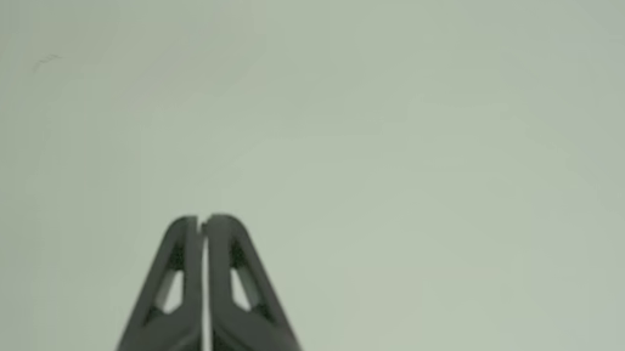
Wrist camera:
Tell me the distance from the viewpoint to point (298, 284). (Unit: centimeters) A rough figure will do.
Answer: 70 cm
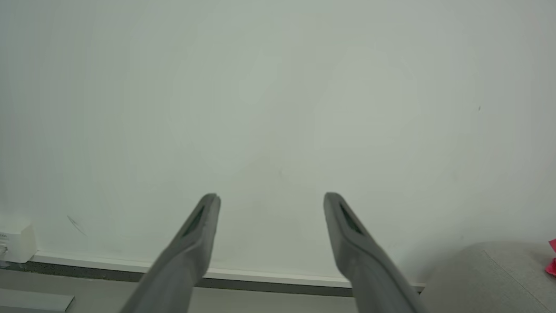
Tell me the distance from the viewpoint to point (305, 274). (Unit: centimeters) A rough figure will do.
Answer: 72 cm
